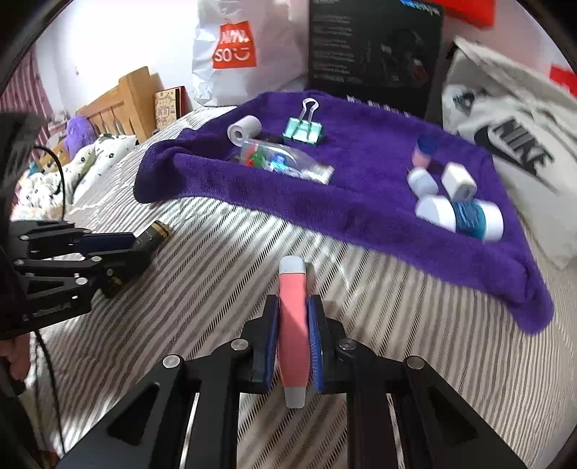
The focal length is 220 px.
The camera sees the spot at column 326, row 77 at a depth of 29.2 centimeters.
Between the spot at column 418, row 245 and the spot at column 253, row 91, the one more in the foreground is the spot at column 418, row 245.
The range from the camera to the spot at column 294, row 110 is 27.1 centimeters.
